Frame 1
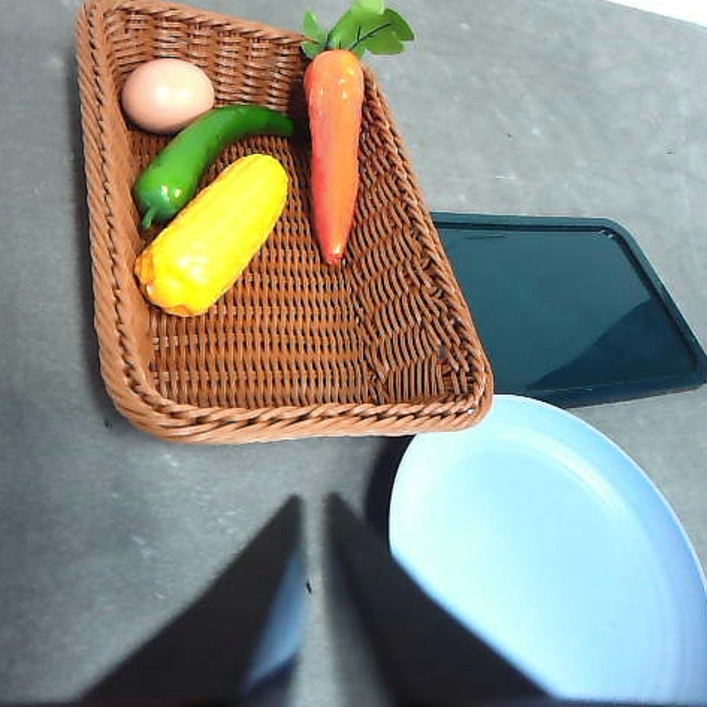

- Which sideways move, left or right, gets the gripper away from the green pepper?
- right
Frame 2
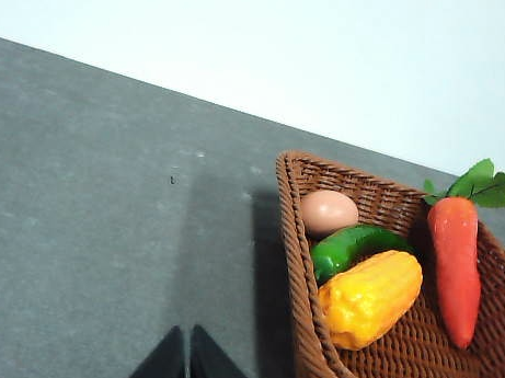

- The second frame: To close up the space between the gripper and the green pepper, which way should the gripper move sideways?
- right
